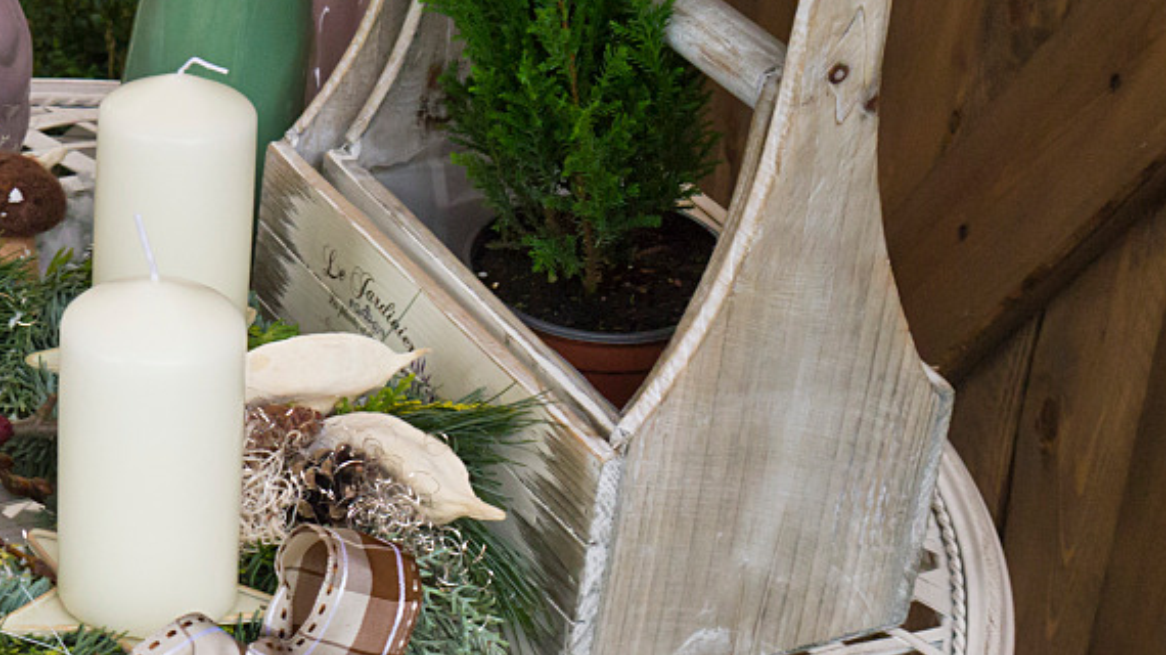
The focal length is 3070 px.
Estimate depth: the terracotta flower pot at pixel x=606, y=344. Use m. Number only. 1.36
